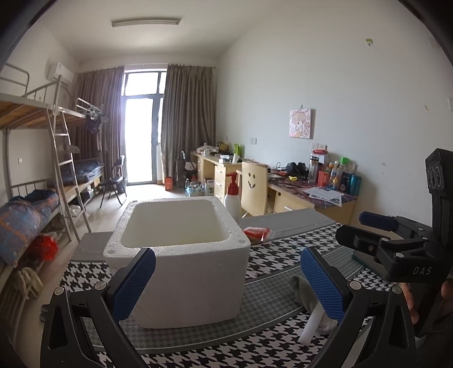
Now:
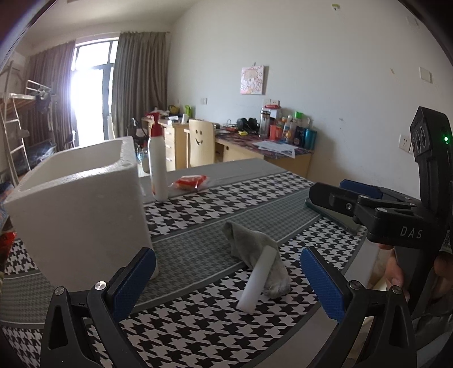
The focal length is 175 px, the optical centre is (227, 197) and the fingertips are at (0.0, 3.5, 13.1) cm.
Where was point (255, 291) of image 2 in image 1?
[312, 329]
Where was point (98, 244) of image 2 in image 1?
[203, 297]
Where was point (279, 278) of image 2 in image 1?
[330, 319]
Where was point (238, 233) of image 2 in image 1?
[302, 285]
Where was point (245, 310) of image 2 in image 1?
[303, 342]
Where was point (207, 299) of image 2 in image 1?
[275, 334]
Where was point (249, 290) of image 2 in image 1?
[308, 328]
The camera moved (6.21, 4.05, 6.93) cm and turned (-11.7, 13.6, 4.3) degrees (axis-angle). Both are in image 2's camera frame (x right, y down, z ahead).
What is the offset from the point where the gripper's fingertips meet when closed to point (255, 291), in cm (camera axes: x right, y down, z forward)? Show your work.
Same point in image 1: (312, 329)
Lens distortion: too large to triangulate
Estimated depth ≈ 19.6 cm
Right of the camera ≈ 3.4 cm
Down from the camera ≈ 11.9 cm
Offset = (right, down, depth) − fingertips = (3.4, 11.9, 19.6) − (0.0, 3.5, 13.1) = (3.4, 8.4, 6.5) cm
Is that point where the fingertips would close? no
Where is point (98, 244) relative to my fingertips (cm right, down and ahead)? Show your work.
Same point in image 1: (203, 297)
Lens distortion: too large to triangulate
Estimated depth ≈ 14.0 cm
Right of the camera ≈ -13.5 cm
Down from the camera ≈ 5.0 cm
Offset = (right, down, depth) − fingertips = (-13.5, 5.0, 14.0) − (0.0, 3.5, 13.1) = (-13.5, 1.5, 0.9) cm
Is that point where the fingertips would close? no
